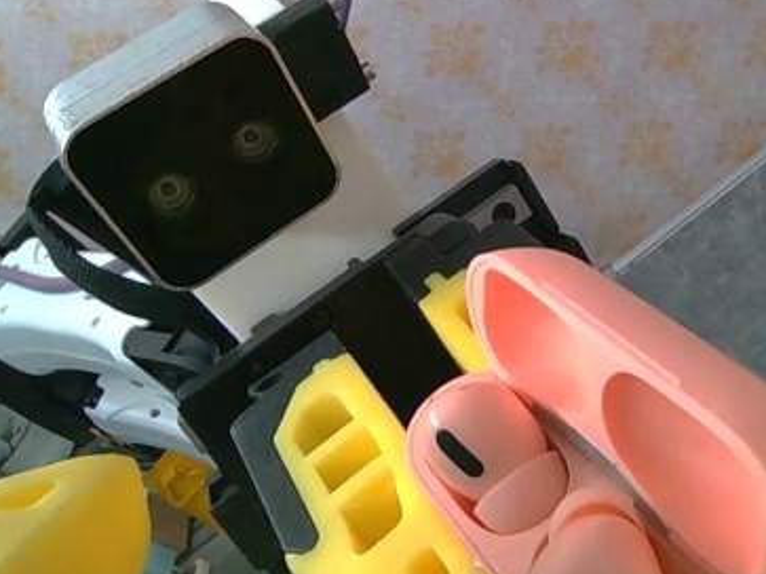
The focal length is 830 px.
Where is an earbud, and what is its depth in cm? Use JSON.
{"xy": [490, 452], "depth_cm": 10.8}
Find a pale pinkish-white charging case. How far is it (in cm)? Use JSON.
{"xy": [648, 412], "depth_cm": 9.5}
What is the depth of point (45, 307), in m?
0.396
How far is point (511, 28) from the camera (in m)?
0.688
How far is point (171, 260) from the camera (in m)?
0.157
